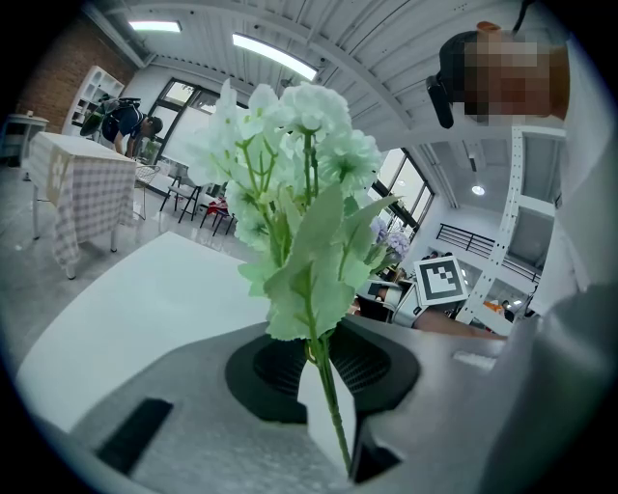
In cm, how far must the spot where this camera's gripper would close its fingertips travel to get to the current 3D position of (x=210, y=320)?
22.0

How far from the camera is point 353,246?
81 millimetres

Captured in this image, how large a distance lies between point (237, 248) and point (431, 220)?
259.35 inches

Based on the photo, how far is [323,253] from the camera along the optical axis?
6.7cm

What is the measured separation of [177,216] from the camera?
181.6cm

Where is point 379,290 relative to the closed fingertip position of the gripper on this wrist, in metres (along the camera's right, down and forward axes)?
(0.092, 0.013, 0.092)

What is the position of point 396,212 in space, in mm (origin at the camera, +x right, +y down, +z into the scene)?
(2901, -1176, 4604)

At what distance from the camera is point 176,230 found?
163.0 centimetres

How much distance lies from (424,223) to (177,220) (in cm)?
741.1

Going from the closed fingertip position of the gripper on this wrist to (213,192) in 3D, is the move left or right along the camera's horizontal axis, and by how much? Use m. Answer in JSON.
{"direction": "left", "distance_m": 2.141}

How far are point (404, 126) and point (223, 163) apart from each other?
2587mm

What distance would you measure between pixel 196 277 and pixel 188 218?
268.3 centimetres

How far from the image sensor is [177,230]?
5.378 ft

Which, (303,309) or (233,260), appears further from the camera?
(233,260)

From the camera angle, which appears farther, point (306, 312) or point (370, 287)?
point (370, 287)

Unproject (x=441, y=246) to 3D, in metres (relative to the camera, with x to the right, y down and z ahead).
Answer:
(4.734, -0.003, 4.346)

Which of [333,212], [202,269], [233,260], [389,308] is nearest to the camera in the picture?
[333,212]

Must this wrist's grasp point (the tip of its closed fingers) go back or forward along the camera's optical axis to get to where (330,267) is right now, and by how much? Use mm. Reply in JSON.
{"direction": "back", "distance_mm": 39}

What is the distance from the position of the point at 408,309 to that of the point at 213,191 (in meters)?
3.638

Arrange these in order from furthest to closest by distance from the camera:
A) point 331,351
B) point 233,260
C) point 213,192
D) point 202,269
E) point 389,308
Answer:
point 213,192 > point 233,260 > point 202,269 > point 389,308 > point 331,351

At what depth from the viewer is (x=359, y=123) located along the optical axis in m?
2.107

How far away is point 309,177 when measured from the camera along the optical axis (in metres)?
0.080

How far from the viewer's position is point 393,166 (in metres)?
3.726

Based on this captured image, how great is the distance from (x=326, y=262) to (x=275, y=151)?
69mm

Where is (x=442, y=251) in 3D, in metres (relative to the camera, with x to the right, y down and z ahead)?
(4.707, 0.172, 4.272)

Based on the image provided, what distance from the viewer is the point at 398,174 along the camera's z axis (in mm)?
3855

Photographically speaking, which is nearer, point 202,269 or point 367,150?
point 367,150
